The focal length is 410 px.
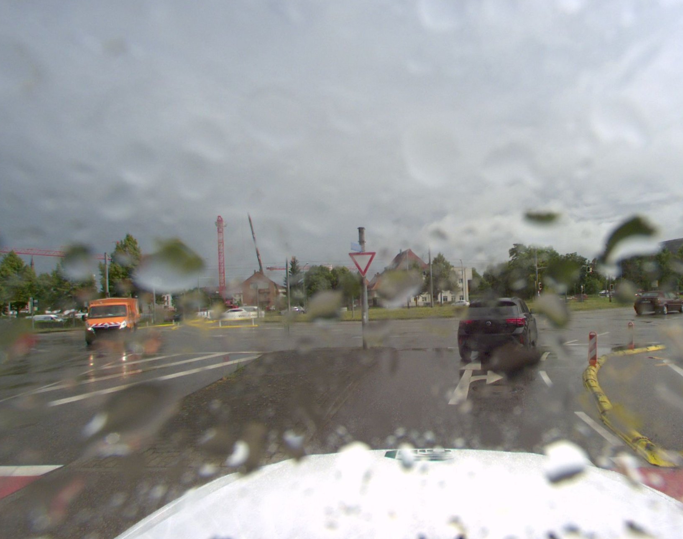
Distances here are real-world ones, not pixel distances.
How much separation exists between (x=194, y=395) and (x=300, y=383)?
1644 mm

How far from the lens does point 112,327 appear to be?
983 inches

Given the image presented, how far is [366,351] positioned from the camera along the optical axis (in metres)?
11.8

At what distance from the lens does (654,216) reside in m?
8.18

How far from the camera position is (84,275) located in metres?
78.1

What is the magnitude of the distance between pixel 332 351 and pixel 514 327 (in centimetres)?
538

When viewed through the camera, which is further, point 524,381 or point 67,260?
point 67,260

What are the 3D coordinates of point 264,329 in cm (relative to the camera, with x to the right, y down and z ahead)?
(-483, 394, 2786)

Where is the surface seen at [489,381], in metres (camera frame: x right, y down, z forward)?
(3.43, 2.55, 8.80)

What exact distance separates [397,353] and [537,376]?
15.0 feet

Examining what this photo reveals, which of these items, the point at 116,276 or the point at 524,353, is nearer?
the point at 524,353

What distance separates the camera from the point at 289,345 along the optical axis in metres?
13.2

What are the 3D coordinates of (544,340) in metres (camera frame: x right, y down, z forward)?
(4.42, 1.51, 8.12)

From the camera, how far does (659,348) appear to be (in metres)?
9.29

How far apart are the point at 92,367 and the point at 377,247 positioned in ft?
64.8

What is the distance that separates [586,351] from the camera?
24.4 ft

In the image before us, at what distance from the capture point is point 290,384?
7203 millimetres

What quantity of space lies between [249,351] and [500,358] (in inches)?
365

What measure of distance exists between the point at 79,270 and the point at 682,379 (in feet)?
287

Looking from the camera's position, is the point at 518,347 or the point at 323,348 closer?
the point at 518,347

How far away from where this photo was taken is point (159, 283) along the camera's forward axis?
76.2 meters

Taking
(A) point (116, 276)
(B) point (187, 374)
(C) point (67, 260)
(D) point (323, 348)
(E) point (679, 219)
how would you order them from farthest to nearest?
1. (C) point (67, 260)
2. (A) point (116, 276)
3. (D) point (323, 348)
4. (B) point (187, 374)
5. (E) point (679, 219)

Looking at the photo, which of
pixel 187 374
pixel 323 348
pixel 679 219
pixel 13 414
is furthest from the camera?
pixel 323 348
